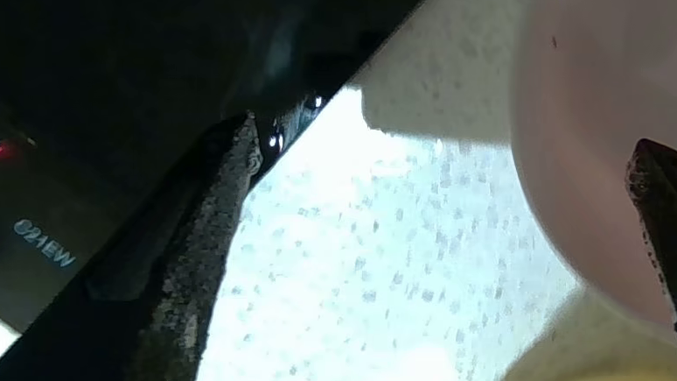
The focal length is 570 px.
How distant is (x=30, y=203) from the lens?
19.3cm

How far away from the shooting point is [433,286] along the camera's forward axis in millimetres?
181

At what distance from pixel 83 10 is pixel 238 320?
11.0 cm

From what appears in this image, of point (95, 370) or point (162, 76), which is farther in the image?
point (162, 76)

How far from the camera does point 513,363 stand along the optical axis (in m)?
0.19

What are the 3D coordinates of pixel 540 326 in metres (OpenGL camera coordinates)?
(0.065, -0.044, -0.179)

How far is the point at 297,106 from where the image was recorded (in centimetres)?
16.2

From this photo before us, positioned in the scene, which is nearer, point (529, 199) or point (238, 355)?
point (529, 199)

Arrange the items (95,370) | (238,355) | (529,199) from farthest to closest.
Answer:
(238,355)
(529,199)
(95,370)

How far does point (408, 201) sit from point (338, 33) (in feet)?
0.18

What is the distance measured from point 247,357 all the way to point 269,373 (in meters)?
0.01

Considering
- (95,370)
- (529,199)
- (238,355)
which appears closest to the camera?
(95,370)

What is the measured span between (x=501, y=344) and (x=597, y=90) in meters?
0.09

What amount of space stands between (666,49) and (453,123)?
59mm

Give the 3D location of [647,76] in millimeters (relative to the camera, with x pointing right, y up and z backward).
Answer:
(83, 30, -143)

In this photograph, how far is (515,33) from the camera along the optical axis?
0.14 m

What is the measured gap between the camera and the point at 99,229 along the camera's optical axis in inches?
7.58

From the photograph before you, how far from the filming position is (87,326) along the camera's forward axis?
75 mm

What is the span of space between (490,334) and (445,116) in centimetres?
7.5

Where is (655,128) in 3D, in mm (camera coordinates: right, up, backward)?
(87, 17, -148)

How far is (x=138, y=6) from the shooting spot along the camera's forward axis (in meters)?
0.16

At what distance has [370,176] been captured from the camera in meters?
0.17

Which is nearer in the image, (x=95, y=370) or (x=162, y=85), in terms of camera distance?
(x=95, y=370)
